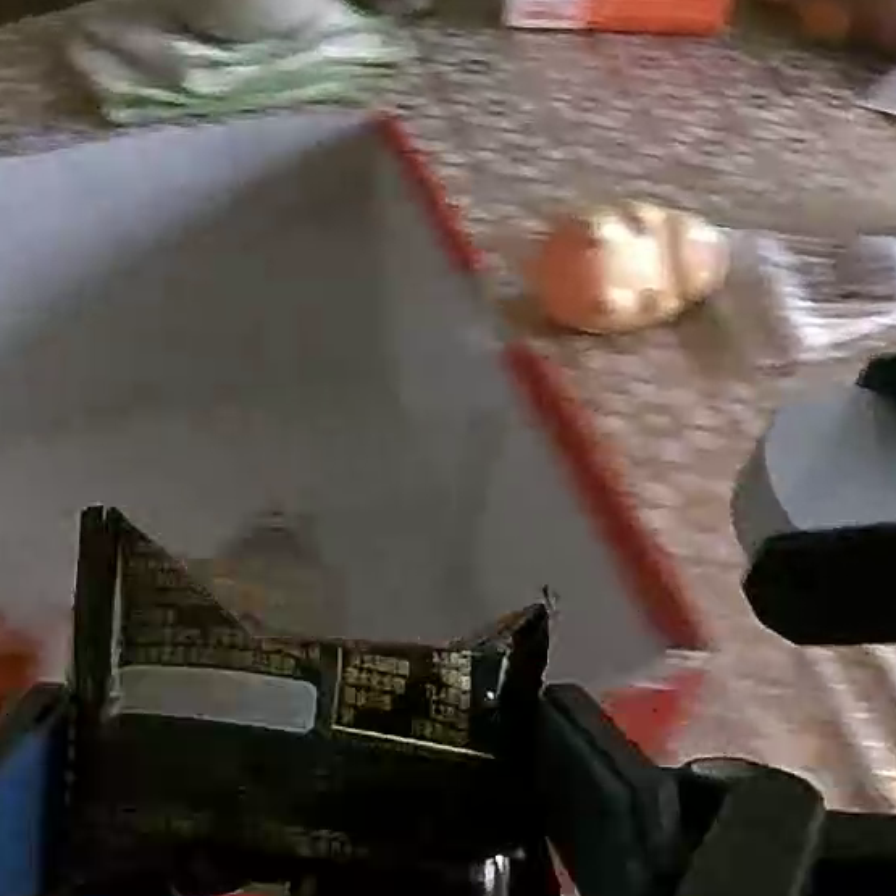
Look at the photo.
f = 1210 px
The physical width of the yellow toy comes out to 4.7 cm.
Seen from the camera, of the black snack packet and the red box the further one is the red box.
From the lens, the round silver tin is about 17.3 cm away.
